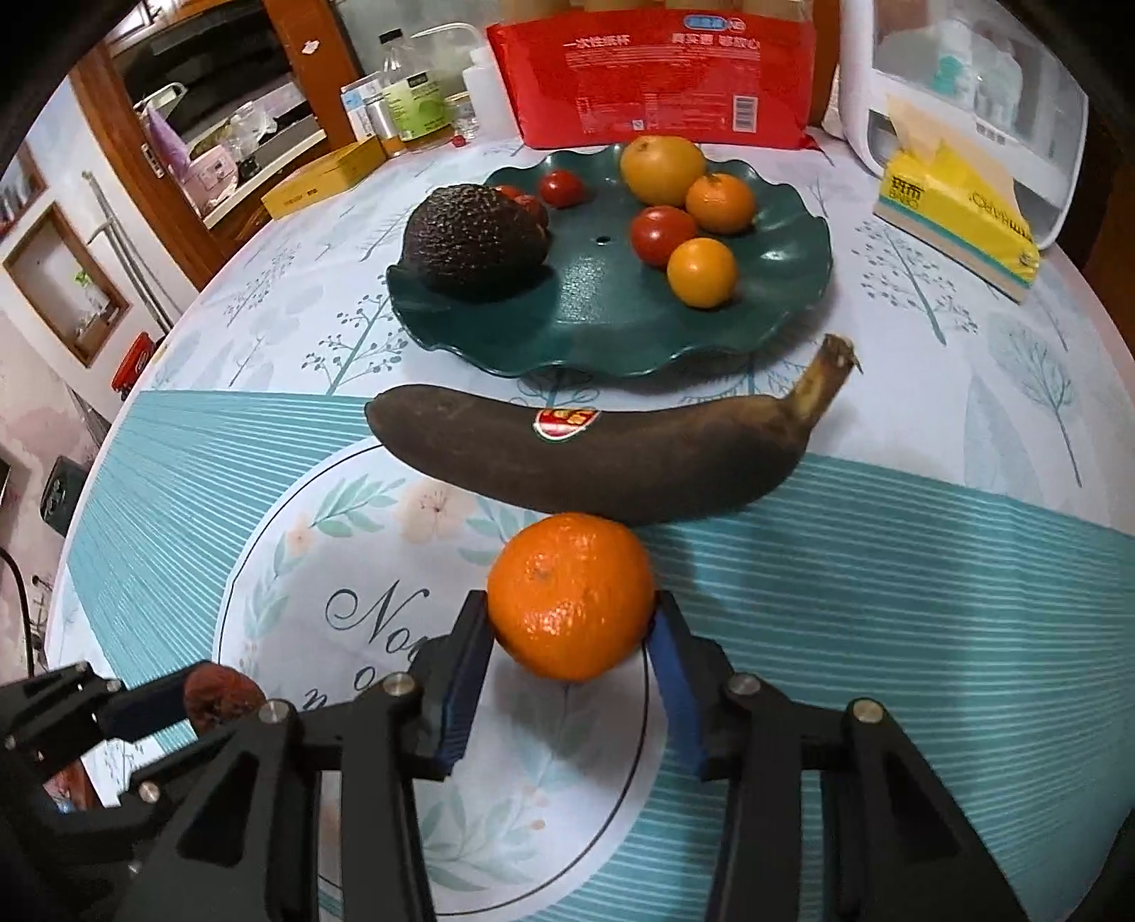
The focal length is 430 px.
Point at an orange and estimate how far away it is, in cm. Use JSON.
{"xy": [573, 581], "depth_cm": 10.0}
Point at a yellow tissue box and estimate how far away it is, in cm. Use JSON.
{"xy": [345, 167], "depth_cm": 38.3}
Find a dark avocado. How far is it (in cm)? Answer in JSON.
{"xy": [470, 245], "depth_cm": 16.9}
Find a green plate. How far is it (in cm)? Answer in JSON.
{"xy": [601, 312], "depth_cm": 18.6}
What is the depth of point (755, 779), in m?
0.05
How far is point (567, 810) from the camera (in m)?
0.10
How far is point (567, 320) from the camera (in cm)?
18.7
